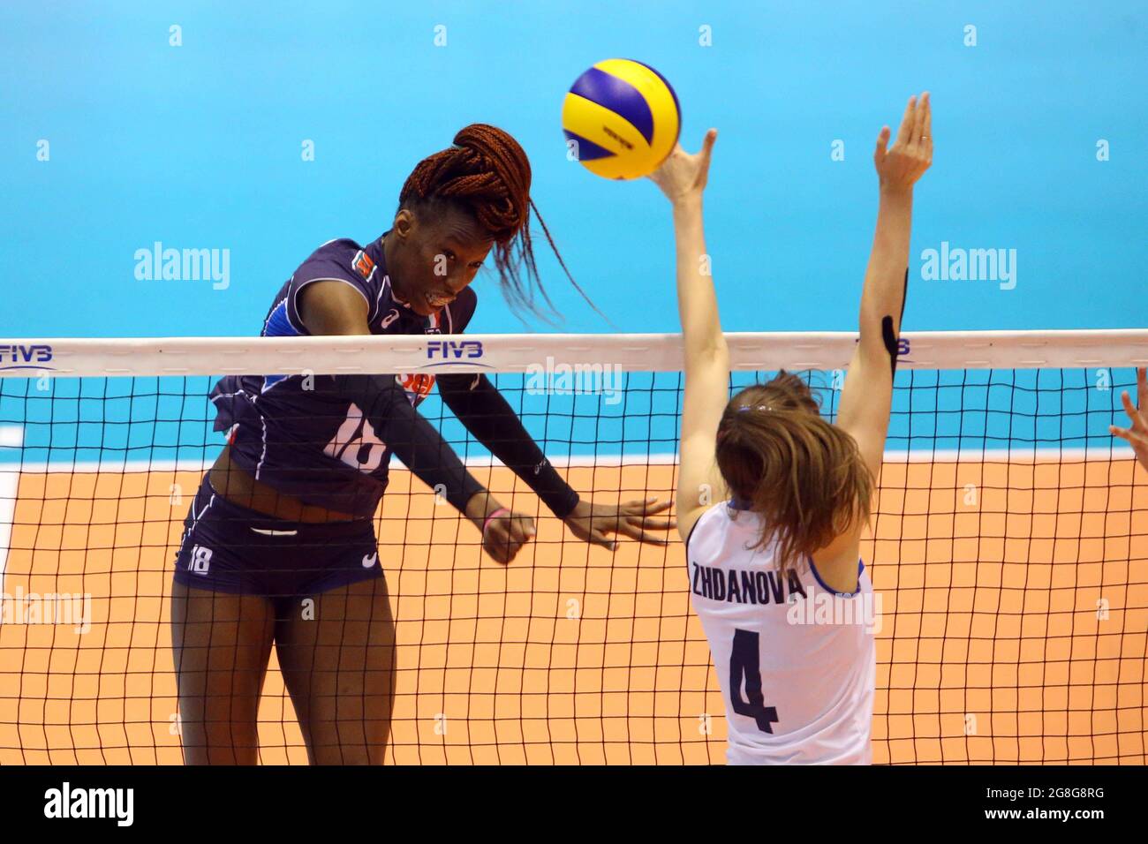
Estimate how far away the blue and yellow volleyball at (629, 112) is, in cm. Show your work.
Opposite edges: (621, 58), (621, 180)
True size: about 29.1 cm
Size in pixels = 180 - 58 = 122 px
Focal length: about 2250 px
Distance = focal length * true size / size in pixels = 2250 * 29.1 / 122 = 536.7 cm
